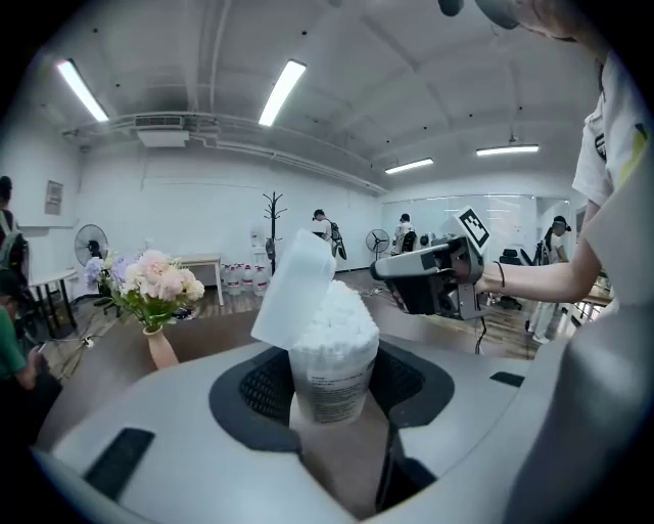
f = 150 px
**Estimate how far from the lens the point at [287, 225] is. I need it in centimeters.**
The point at [287, 225] sits about 329.7 centimeters away.

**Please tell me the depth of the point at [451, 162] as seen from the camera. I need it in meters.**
3.029 meters or so.

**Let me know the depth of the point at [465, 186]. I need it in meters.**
Looks like 2.924 meters.

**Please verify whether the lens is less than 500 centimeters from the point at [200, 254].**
yes

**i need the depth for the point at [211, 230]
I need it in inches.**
The point at [211, 230] sits about 95.2 inches away.

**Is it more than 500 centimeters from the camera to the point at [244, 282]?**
no

